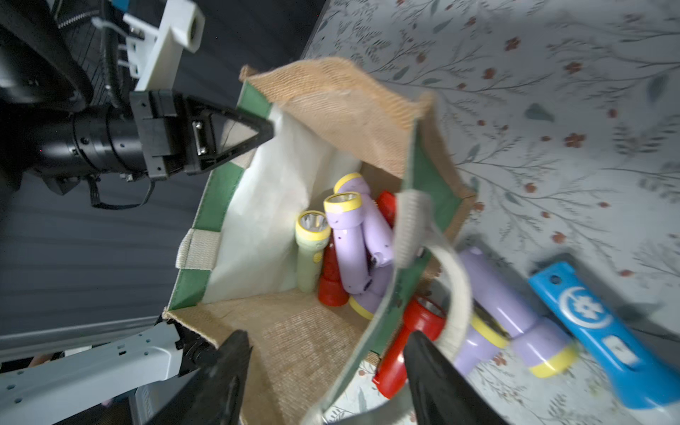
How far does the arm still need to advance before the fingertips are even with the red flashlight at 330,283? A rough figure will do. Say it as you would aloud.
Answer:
One hundred ninety-four millimetres.
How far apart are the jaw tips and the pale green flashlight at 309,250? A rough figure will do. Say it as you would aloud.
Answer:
Two hundred thirty millimetres.
